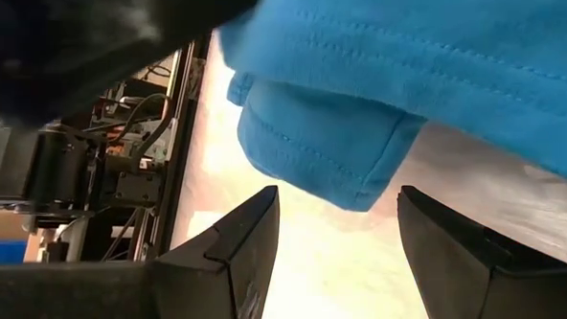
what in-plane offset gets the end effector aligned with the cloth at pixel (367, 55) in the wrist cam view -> 0.6 centimeters right and 5.0 centimeters up to line up with the cloth.
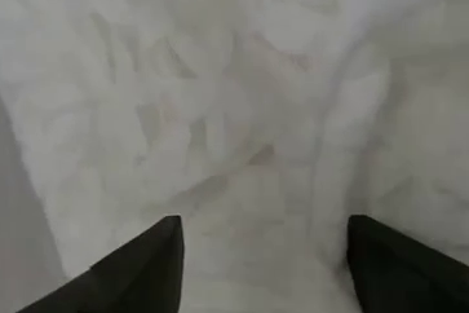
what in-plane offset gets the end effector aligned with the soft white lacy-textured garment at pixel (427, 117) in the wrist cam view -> 4.1 centimeters right and 3.0 centimeters up to line up with the soft white lacy-textured garment.
